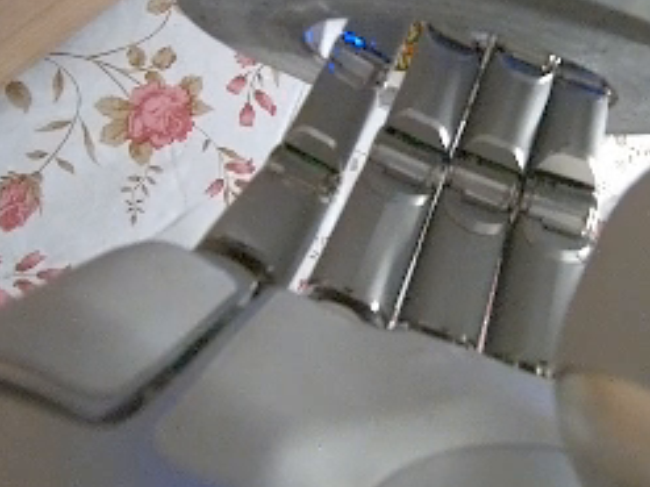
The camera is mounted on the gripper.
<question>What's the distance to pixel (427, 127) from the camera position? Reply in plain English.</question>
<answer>Approximately 0.115 meters.</answer>
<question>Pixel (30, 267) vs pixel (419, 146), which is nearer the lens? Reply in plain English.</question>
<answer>Pixel (419, 146), I think.</answer>
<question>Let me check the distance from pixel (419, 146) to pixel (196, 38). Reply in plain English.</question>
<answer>~0.508 meters</answer>
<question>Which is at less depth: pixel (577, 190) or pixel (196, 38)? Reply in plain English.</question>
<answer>I'd say pixel (577, 190).</answer>
